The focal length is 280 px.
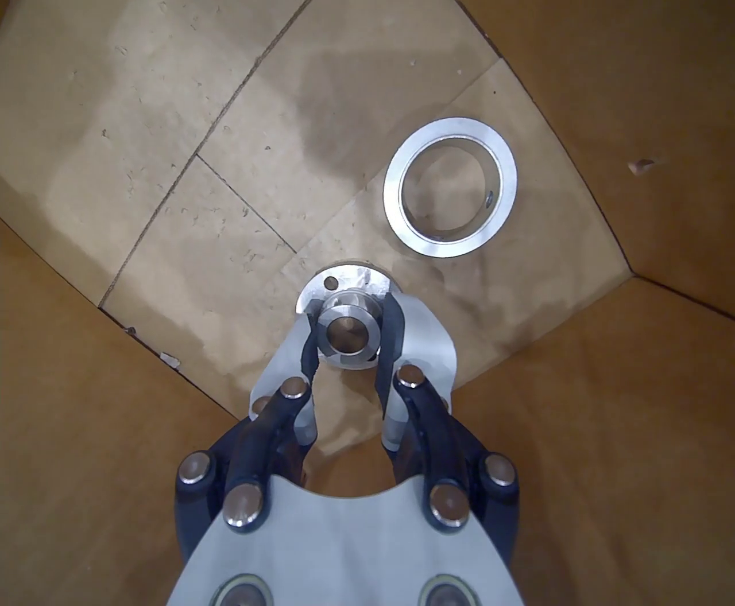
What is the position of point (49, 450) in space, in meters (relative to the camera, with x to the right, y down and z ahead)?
(-0.134, 0.063, 0.113)

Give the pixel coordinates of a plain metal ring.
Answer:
(448, 243)

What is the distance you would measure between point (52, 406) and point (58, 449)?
2.1 cm

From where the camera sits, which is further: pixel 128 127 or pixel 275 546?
pixel 128 127

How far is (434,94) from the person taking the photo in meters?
0.117

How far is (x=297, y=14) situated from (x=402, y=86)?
2.10 inches

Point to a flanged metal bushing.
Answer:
(347, 337)

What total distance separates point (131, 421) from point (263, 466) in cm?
13.2

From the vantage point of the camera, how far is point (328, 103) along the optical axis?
12.0cm

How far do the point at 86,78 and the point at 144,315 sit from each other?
12.5 cm

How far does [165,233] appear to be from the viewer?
146 mm

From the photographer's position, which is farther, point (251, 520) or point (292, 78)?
point (292, 78)

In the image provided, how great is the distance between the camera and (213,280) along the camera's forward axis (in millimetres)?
155

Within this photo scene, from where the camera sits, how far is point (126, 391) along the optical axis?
0.502 ft

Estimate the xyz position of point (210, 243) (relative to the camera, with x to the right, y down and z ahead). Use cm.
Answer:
(-7.8, -3.3, 14.8)

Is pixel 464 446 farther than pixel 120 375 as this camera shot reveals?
No

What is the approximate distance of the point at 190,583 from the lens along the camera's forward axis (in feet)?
0.172

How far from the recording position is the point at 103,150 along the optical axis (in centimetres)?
13.1

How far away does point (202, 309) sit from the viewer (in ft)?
0.530
